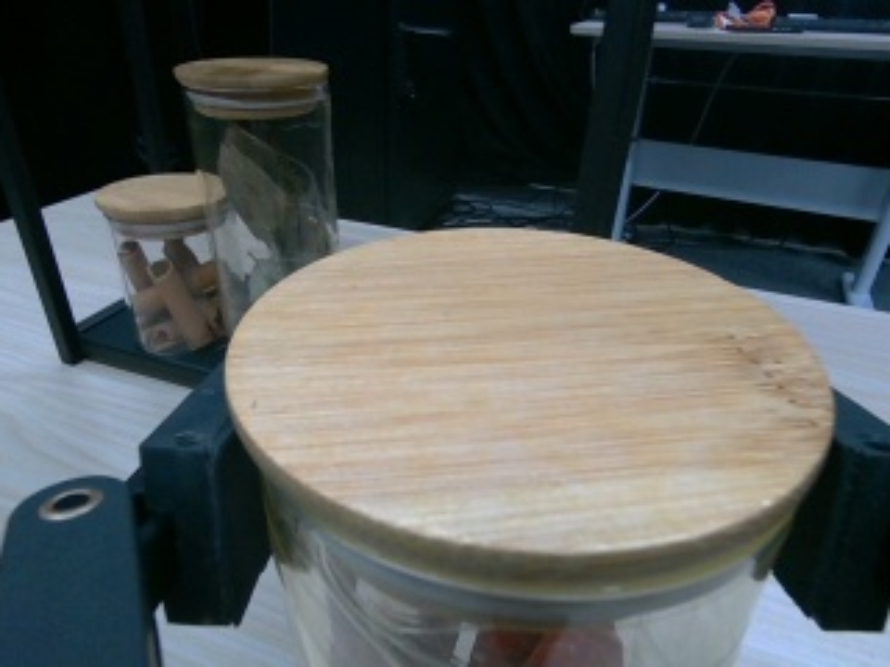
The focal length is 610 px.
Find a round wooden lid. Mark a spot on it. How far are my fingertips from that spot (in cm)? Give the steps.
Where the fingertips would meet: pixel (494, 368), depth ≈ 11.2 cm
Round wooden lid: pixel (532, 409), depth ≈ 6.3 cm
Ahead = object depth - fingertip depth = 6.3 - 11.2 = -4.9 cm
Right of the fingertips ≈ 0.0 cm
Down from the fingertips ≈ 0.1 cm
Straight-line distance = √(ahead² + right² + down²) = √((-4.9)² + 0.0² + 0.1²) = 4.9 cm
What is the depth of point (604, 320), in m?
0.08
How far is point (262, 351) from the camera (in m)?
0.07
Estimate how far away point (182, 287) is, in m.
0.33
